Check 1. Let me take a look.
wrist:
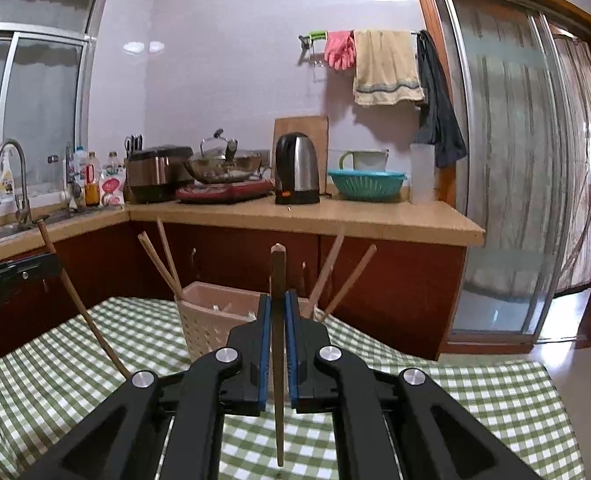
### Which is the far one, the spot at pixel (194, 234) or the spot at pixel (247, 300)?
The spot at pixel (194, 234)

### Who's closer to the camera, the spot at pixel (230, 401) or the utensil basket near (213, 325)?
The spot at pixel (230, 401)

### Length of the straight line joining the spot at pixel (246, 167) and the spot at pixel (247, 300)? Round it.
About 73cm

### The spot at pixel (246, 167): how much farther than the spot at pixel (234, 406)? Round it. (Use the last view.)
About 93cm

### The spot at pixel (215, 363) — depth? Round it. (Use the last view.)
About 7cm

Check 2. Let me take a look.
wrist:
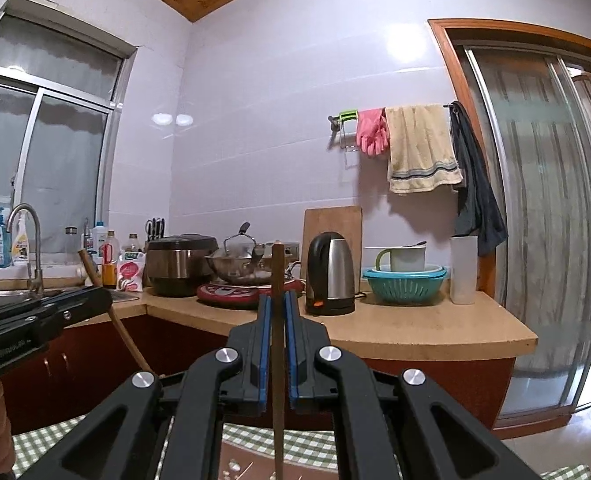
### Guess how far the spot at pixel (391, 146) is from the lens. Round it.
About 96cm

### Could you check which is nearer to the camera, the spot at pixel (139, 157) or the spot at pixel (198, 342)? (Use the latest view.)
The spot at pixel (198, 342)

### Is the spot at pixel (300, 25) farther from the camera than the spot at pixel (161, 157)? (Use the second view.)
No

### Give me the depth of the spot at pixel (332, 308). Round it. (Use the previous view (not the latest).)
About 32cm

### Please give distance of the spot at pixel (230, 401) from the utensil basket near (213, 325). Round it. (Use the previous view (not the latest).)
About 28cm

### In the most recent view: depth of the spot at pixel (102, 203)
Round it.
About 126cm

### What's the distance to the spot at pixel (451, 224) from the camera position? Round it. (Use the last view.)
About 95cm

